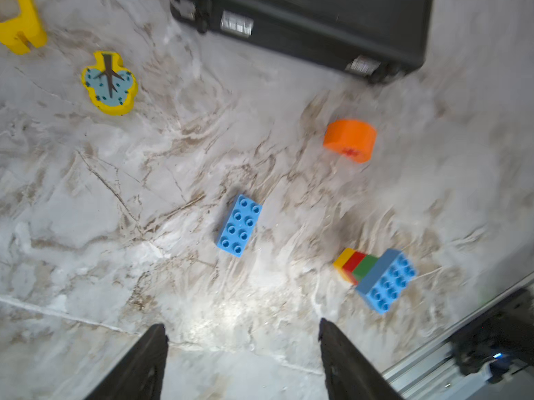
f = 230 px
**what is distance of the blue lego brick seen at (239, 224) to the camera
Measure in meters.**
0.268 m

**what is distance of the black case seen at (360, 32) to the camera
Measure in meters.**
0.249 m

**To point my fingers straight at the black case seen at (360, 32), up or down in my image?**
Up

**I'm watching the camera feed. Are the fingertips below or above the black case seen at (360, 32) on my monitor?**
Below

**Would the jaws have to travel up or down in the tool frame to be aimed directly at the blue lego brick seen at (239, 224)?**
Down

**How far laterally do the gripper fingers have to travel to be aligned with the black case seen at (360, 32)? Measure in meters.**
0.127 m to the right

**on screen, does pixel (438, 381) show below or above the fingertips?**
Below

